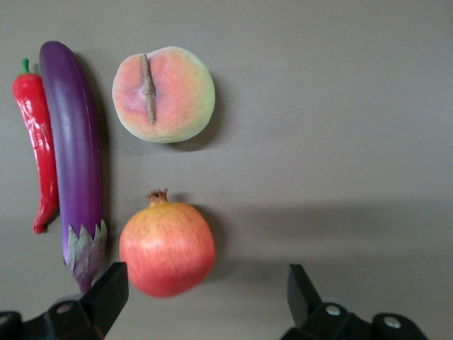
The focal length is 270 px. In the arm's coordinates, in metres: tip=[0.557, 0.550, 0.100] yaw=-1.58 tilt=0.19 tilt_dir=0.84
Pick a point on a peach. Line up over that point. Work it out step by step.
Peach: at (163, 92)
Spot straight below the gripper: (231, 232)
Error right in the picture ~ -0.041 m
Error up in the picture ~ 0.119 m
Picture right, in the arm's axes = (cos(yaw), sin(yaw)) = (cos(-1.58), sin(-1.58)) = (-0.009, -1.000)
Picture up, in the arm's axes = (-sin(yaw), cos(yaw)) = (1.000, -0.009)
Move = error right * picture right + error up * picture up = -0.041 * (-0.009, -1.000) + 0.119 * (1.000, -0.009) = (0.119, 0.040) m
Goal = tip + move = (0.557, 0.550) + (0.119, 0.040) = (0.676, 0.590) m
Length of the move = sqrt(0.119**2 + 0.040**2) = 0.126 m
Lined up to begin with (within 0.02 m)? 0.126 >= 0.02, so no
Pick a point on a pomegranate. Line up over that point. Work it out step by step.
Pomegranate: at (167, 249)
Spot straight below the gripper: (231, 232)
Error right in the picture ~ -0.041 m
Error up in the picture ~ 0.002 m
Picture right, in the arm's axes = (cos(yaw), sin(yaw)) = (cos(-1.58), sin(-1.58)) = (-0.009, -1.000)
Picture up, in the arm's axes = (-sin(yaw), cos(yaw)) = (1.000, -0.009)
Move = error right * picture right + error up * picture up = -0.041 * (-0.009, -1.000) + 0.002 * (1.000, -0.009) = (0.002, 0.041) m
Goal = tip + move = (0.557, 0.550) + (0.002, 0.041) = (0.559, 0.591) m
Length of the move = sqrt(0.002**2 + 0.041**2) = 0.041 m
Lined up to begin with (within 0.02 m)? 0.041 >= 0.02, so no
